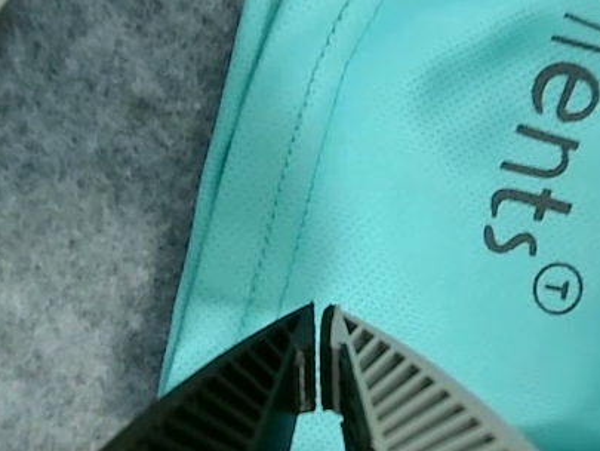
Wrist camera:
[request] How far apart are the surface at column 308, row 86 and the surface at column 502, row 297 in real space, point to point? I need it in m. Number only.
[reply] 0.062
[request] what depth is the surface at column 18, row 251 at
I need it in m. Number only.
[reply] 0.142
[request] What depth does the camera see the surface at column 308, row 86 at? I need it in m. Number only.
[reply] 0.132
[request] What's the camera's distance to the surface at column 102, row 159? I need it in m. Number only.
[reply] 0.140
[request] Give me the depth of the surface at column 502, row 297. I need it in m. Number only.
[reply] 0.144
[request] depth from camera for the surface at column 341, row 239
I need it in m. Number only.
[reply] 0.137
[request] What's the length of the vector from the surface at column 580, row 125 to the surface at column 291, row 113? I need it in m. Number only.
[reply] 0.061
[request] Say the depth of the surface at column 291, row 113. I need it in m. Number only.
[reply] 0.132
